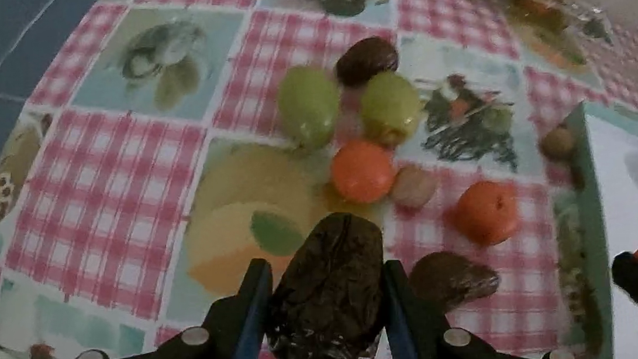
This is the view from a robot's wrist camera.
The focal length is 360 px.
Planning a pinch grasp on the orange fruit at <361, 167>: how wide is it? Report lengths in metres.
0.037 metres.
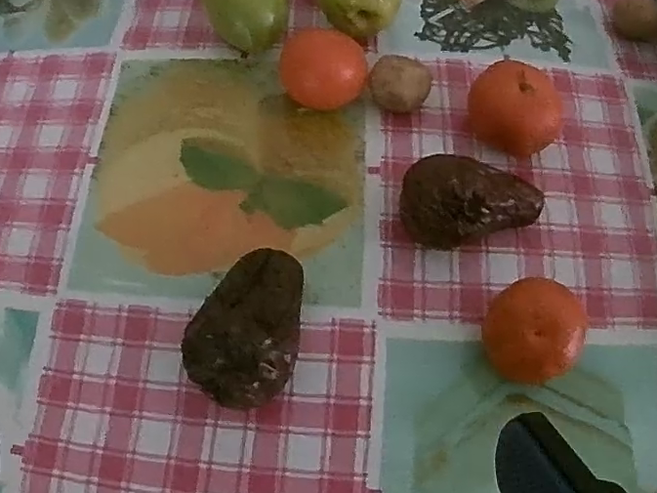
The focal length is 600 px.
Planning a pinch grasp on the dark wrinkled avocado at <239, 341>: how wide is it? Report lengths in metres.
0.035 metres.
